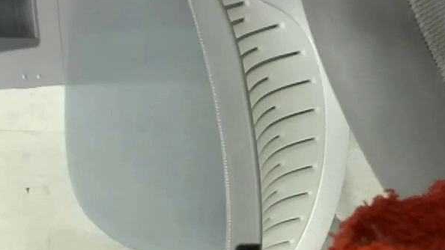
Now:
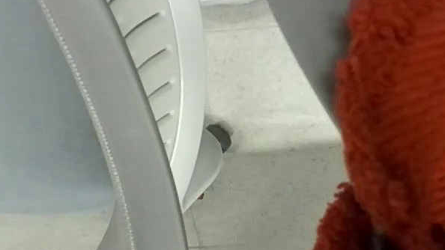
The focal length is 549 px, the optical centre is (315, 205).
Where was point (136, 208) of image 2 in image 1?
[234, 207]
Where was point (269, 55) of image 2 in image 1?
hidden
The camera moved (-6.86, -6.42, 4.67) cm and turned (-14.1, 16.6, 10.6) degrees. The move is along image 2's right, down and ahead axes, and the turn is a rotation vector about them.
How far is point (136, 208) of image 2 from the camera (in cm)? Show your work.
In image 1: (234, 207)
Lens distortion: small
With the camera's turn undone = (234, 207) rotated by (14.1, -16.6, -10.6) degrees = (43, 96)
Shift in y = 96 - 208 = -112 px
Pixels from centre = 96 - 205 = -109 px
Depth = (focal length · move down - pixels from centre · move ahead) / shift = (549 · (-6.42) - (-109) · 4.67) / (-112) = (-3524.58 - (-509.03)) / (-112) = -3015.55 / (-112) = 26.9 cm
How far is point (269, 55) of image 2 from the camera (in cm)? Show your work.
In image 1: hidden, so can't triangulate
Depth ≈ 110.2 cm
